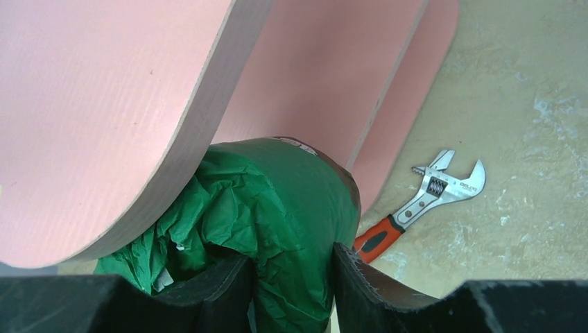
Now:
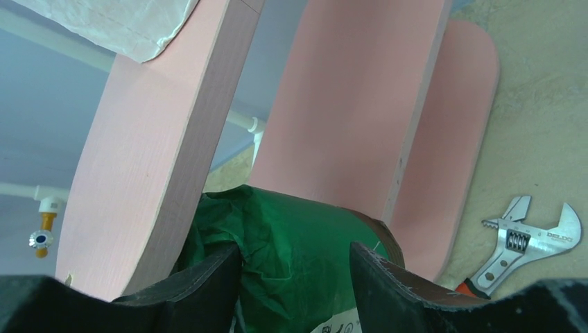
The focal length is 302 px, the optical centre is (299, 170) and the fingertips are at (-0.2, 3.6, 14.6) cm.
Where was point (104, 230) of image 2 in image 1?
[61, 137]
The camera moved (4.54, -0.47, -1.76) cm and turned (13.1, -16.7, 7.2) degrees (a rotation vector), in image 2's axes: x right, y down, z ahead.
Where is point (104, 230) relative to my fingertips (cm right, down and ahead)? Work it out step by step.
In image 1: (61, 137)
Lens distortion: small
Corrected for the turn = (61, 137) rotated by (-13.1, 16.7, -7.2) degrees = (180, 227)
Parallax in x = 180 − 104 = 76 px
Pixels from centre = 180 − 299 = -119 px
Depth = (focal length × move right − pixels from centre × move ahead) / parallax = (302 × 4.54 − (-119) × (-1.76)) / 76 = (1371.08 − 209.44) / 76 = 1161.64 / 76 = 15.3 cm
Right of the camera = (x − centre x) × depth / focal length = (104 − 299) × 15.3 / 302 = -9.9 cm
Down from the camera = (y − centre y) × depth / focal length = (230 − 170) × 15.3 / 302 = 3.0 cm
Offset = (right, down, depth) − fingertips = (-9.9, 3.0, 15.3) − (-0.2, 3.6, 14.6) = (-9.7, -0.6, 0.7) cm
Between the fingers? no
